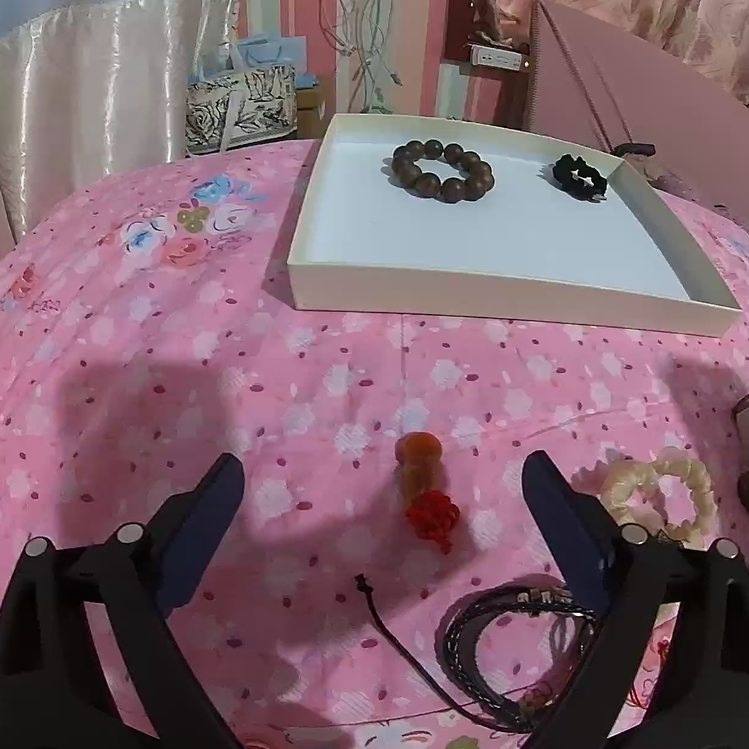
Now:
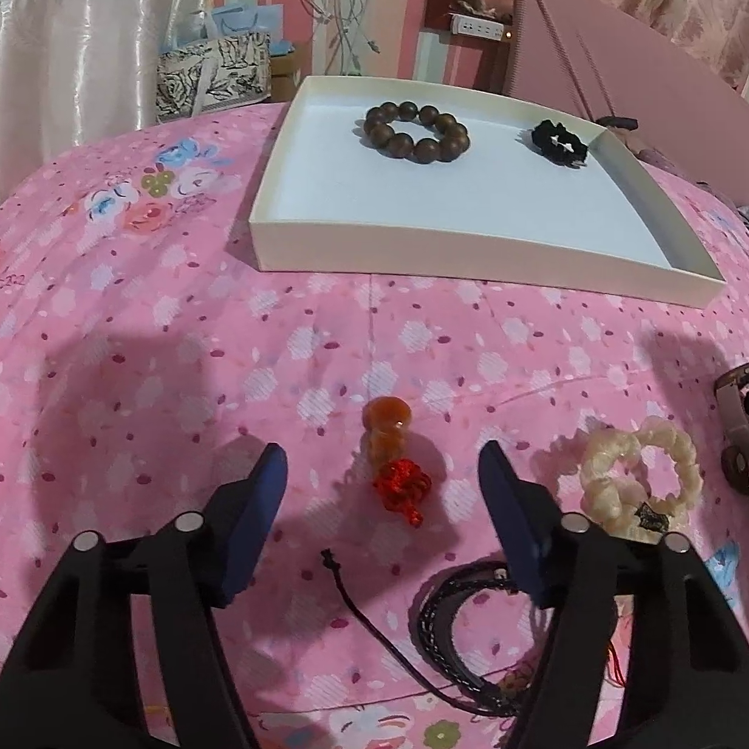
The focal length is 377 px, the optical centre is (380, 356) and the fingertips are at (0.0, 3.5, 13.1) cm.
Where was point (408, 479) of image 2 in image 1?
[438, 508]
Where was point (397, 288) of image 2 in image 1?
[428, 327]
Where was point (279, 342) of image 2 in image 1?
[316, 378]
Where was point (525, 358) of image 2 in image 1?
[548, 393]
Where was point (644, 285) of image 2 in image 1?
[663, 318]
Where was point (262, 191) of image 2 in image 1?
[298, 232]
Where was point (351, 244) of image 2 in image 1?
[384, 285]
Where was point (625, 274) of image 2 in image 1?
[644, 308]
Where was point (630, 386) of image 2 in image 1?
[649, 418]
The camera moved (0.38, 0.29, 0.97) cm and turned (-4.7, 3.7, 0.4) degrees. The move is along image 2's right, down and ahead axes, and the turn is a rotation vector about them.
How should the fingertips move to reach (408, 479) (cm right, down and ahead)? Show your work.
Match in image 1: (438, 508)
Lens distortion: small
With the camera's turn undone = (438, 508) rotated by (4.7, -3.7, -0.4) degrees = (413, 472)
Parallax in y = 472 − 479 = -7 px, too small to triangulate
Depth ≈ 12.5 cm
Right of the camera = (x − centre x) × depth / focal length = (408 − 380) × 12.5 / 377 = 0.9 cm
Down from the camera = (y − centre y) × depth / focal length = (479 − 356) × 12.5 / 377 = 4.1 cm
From the fingertips = (right, down, depth) − fingertips = (0.9, 4.1, 12.5) − (0.0, 3.5, 13.1) = (0.9, 0.6, -0.6) cm
Between the fingers? yes
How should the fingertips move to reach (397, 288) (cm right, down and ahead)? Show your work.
Match in image 1: (428, 327)
Lens distortion: small
With the camera's turn undone = (428, 327) rotated by (4.7, -3.7, -0.4) degrees = (403, 296)
Parallax in y = 296 − 288 = 8 px, too small to triangulate
Depth ≈ 18.9 cm
Right of the camera = (x − centre x) × depth / focal length = (397 − 380) × 18.9 / 377 = 0.9 cm
Down from the camera = (y − centre y) × depth / focal length = (288 − 356) × 18.9 / 377 = -3.4 cm
From the fingertips = (right, down, depth) − fingertips = (0.9, -3.4, 18.9) − (0.0, 3.5, 13.1) = (0.9, -6.9, 5.8) cm
Between the fingers? no
